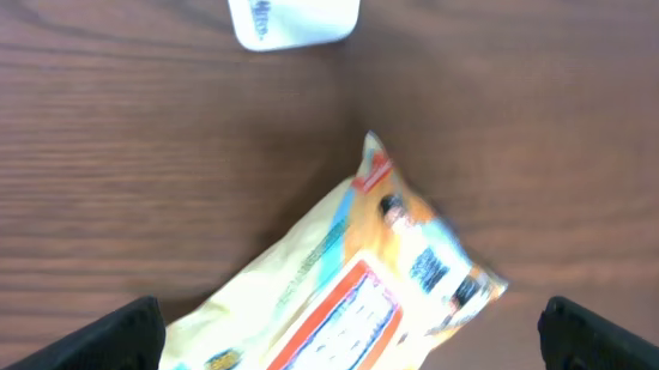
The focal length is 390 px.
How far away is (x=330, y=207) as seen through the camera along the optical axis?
23.4 cm

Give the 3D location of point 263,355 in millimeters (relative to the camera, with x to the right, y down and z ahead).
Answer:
(-35, 90, 208)

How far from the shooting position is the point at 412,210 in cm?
22.6

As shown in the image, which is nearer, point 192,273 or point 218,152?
point 192,273

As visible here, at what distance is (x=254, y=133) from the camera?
0.28 m

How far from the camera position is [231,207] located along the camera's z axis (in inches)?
10.28

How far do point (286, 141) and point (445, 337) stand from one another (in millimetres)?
163

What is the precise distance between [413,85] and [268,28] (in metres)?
0.12

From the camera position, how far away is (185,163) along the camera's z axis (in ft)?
0.88

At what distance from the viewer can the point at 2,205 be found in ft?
0.82

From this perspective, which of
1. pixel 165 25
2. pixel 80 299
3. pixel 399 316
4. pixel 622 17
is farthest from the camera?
pixel 622 17

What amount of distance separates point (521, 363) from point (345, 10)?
266 millimetres

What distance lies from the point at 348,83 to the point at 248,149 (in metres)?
0.09

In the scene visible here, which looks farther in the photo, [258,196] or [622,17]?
[622,17]

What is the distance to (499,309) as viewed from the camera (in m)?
0.26

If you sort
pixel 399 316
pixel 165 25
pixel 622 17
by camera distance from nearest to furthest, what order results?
1. pixel 399 316
2. pixel 165 25
3. pixel 622 17

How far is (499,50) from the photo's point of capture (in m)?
0.32

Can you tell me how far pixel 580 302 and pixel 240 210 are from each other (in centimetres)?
24.3

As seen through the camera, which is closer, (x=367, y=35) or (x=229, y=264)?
(x=229, y=264)

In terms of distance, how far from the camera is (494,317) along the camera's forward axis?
0.26m

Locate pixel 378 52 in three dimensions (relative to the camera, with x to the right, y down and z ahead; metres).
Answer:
(0.038, -0.105, 0.305)

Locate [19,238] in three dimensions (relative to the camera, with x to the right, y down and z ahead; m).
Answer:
(-0.190, 0.033, 0.246)

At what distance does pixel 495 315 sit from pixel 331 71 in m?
0.21
